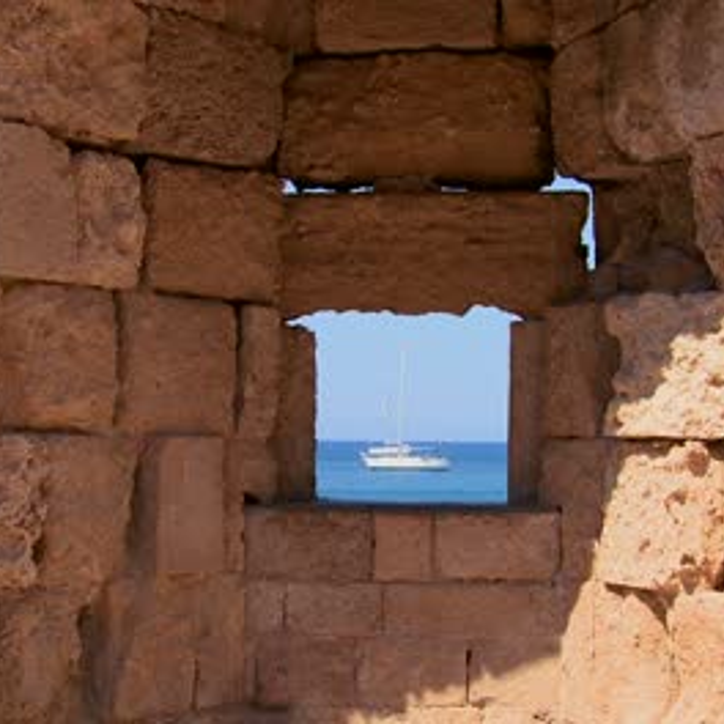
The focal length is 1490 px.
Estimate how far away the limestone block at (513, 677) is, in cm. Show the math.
Edges: (467, 673), (559, 673)
Actual size ≈ 36.6 cm
Apparent size = 559 − 467 = 92 px
Depth = focal length × actual size ÷ apparent size = 1490 × 36.6 ÷ 92 = 592.8 cm
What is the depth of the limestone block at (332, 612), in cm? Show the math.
Edges: (283, 609), (381, 609)
Actual size ≈ 39.3 cm
Apparent size = 381 − 283 = 98 px
Depth = focal length × actual size ÷ apparent size = 1490 × 39.3 ÷ 98 = 597.5 cm
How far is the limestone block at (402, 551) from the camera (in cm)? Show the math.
Edges: (402, 512), (402, 580)
Actual size ≈ 27.3 cm
Apparent size = 580 − 512 = 68 px
Depth = focal length × actual size ÷ apparent size = 1490 × 27.3 ÷ 68 = 598.2 cm
